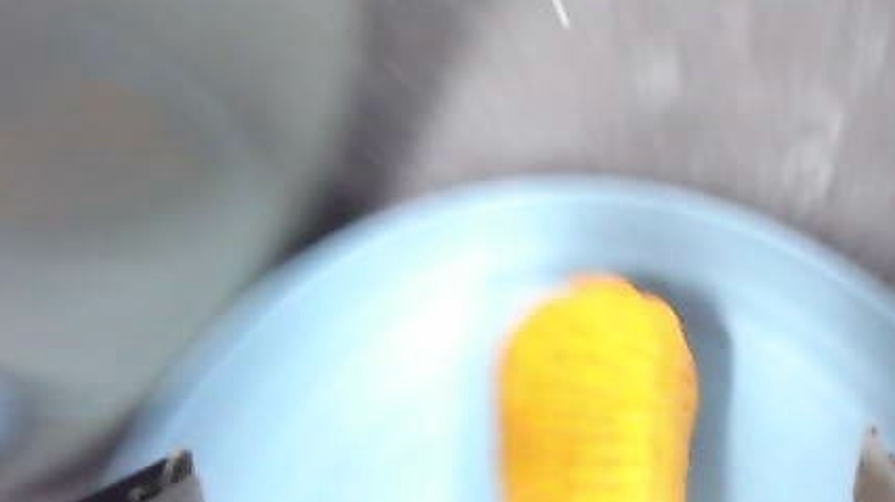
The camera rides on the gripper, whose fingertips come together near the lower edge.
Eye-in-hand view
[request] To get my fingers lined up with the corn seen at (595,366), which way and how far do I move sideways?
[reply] Around 12 mm to the right.
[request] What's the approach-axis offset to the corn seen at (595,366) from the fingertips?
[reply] 48 mm more.
